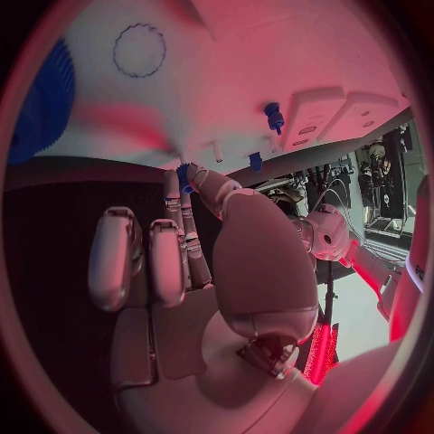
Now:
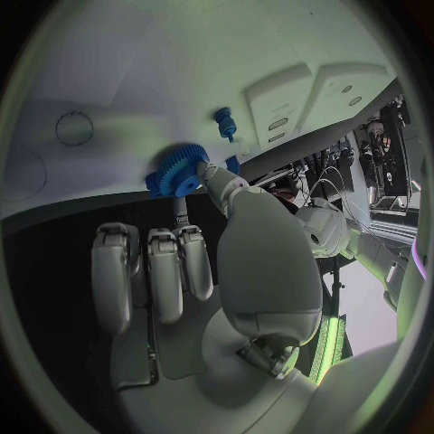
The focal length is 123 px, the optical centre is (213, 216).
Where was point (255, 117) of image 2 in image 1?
[295, 119]
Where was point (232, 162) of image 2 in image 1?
[256, 158]
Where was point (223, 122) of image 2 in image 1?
[273, 116]
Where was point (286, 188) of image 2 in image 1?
[285, 196]
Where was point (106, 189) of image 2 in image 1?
[131, 155]
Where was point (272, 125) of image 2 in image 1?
[303, 130]
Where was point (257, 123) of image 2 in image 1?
[294, 125]
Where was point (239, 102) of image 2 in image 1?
[288, 102]
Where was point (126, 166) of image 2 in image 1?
[165, 132]
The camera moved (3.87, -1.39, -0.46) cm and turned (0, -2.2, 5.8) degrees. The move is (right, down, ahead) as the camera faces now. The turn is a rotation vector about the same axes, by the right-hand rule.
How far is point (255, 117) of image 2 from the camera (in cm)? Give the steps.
In image 1: (295, 119)
Lens distortion: too large to triangulate
Depth: about 9.0 cm
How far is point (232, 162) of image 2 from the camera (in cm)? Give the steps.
In image 1: (256, 158)
Lens distortion: too large to triangulate
Depth: about 19.0 cm
